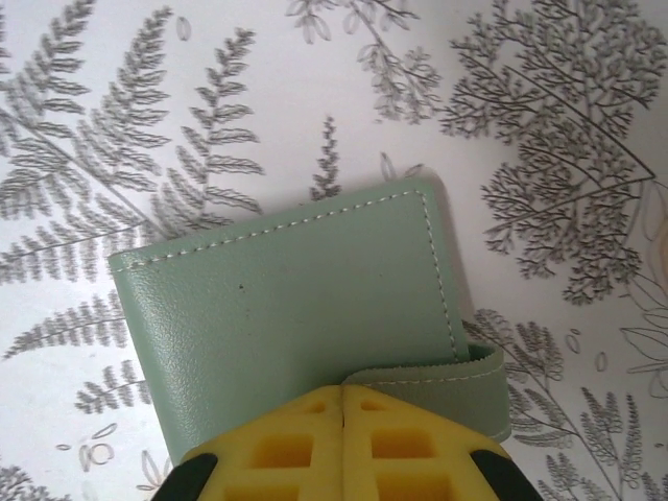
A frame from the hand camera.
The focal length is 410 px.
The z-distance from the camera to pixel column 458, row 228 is 11 cm.
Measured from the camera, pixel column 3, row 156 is 10 cm away.
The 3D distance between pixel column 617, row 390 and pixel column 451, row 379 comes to 6 cm.
